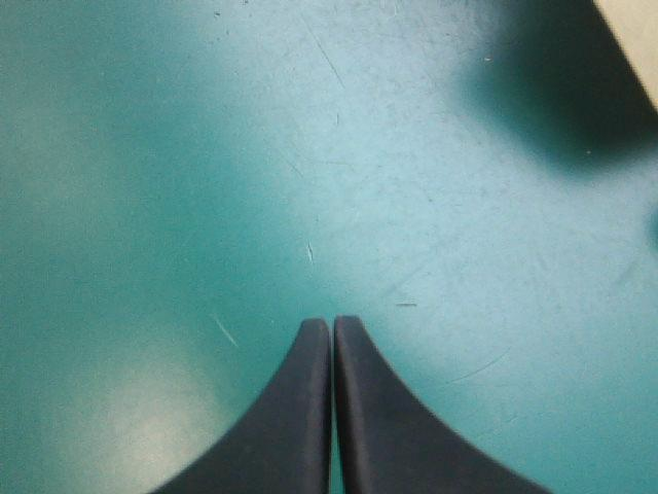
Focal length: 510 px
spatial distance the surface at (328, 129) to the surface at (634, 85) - 15.4 centimetres
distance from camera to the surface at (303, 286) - 24.6 centimetres
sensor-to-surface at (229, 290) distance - 24.7 centimetres
